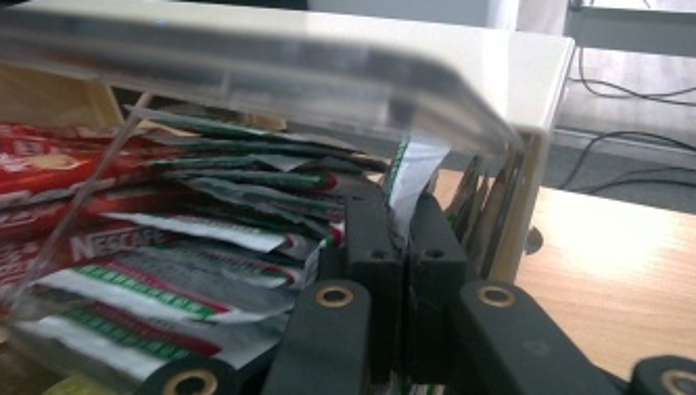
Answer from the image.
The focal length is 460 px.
The spot at pixel column 552, row 241 vs the spot at pixel column 74, row 391: is the first one farther from the camera?
(A) No
(B) Yes
Answer: (B) Yes
how far away is the spot at pixel column 638, row 103 from the spot at pixel column 630, row 176
(A) 2223 mm
(B) 530 mm
(C) 1085 mm
(D) 4554 mm
Answer: (B) 530 mm
is the spot at pixel column 630, row 176 more distant from the lens than the spot at pixel column 638, row 103
(A) Yes
(B) No
Answer: (B) No
depth of the spot at pixel column 107, row 341
(A) 84 mm
(B) 54 mm
(C) 200 mm
(D) 129 mm
Answer: (D) 129 mm
